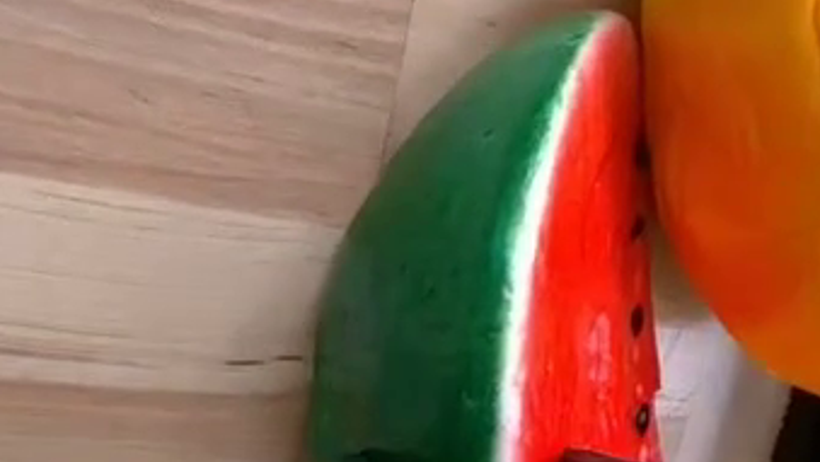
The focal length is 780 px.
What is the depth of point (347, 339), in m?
0.12
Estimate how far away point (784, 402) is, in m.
0.17
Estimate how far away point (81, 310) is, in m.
0.11
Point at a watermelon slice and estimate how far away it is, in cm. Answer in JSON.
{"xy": [484, 342], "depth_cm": 9.4}
